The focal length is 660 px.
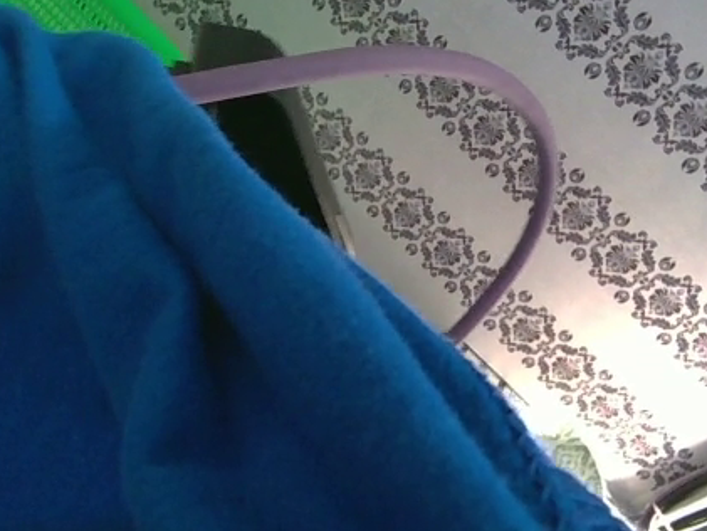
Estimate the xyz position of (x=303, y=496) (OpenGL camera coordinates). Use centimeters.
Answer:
(-0.5, -2.4, -7.0)

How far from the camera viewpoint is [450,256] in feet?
2.311

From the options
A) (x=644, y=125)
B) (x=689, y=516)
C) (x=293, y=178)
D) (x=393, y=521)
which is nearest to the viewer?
(x=393, y=521)

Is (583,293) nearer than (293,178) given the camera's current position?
No

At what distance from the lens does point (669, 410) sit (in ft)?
2.189

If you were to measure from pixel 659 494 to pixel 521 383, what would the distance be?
194 mm

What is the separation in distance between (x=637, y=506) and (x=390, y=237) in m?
0.412

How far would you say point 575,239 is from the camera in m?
0.633

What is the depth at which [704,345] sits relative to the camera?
2.037 feet

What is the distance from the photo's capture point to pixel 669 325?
0.629 meters

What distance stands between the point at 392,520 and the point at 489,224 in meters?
0.620

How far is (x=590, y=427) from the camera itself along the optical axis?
71.8 cm

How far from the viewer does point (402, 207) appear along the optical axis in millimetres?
704

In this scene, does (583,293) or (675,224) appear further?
(583,293)

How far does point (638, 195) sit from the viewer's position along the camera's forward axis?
23.11 inches

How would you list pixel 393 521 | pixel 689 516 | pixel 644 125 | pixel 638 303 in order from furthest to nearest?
pixel 689 516
pixel 638 303
pixel 644 125
pixel 393 521

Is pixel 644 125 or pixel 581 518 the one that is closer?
pixel 581 518

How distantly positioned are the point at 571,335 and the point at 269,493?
65.3 centimetres

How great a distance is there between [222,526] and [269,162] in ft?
0.456

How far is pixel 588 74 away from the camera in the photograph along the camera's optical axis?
1.842 feet

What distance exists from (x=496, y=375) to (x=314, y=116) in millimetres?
349

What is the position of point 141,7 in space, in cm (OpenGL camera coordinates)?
(-23.7, 29.0, -74.1)

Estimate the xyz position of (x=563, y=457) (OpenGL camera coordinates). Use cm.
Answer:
(21.0, -19.2, -65.7)
